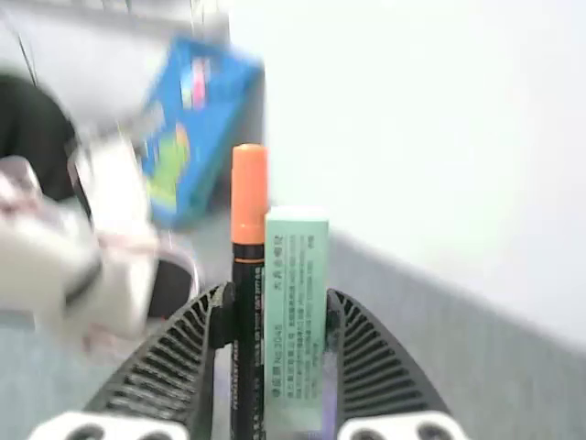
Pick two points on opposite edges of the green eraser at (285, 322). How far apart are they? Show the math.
Physical size ≈ 1.7 cm
Edge pixels: (264, 322), (324, 324)
Apparent size = √((324 − 264)² + (324 − 322)²) = 60 px
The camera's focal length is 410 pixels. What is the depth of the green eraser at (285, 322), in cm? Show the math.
Distance = focal length × physical size ÷ apparent size = 410 × 1.7 ÷ 60 = 11.6 cm
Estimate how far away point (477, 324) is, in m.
0.47
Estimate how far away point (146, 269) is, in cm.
17.4
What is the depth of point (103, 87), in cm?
93.3
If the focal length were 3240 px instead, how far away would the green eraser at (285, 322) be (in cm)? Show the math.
Distance = focal length × physical size ÷ apparent size = 3240 × 1.7 ÷ 60 = 91.8 cm
